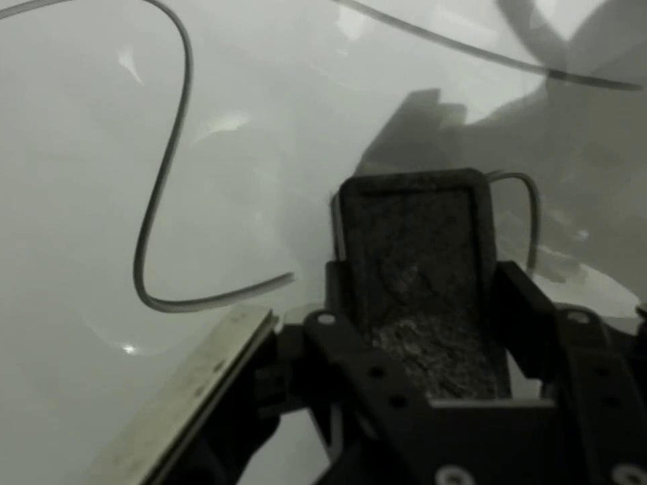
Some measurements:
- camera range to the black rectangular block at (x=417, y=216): 159 mm
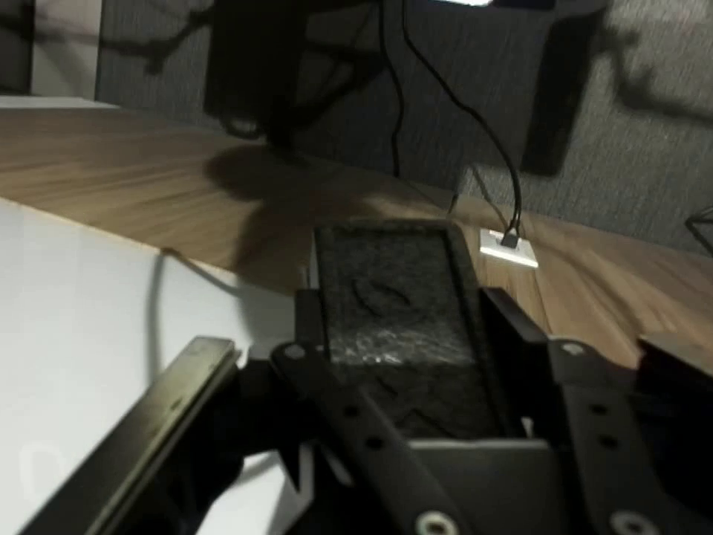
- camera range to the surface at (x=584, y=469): 84 mm
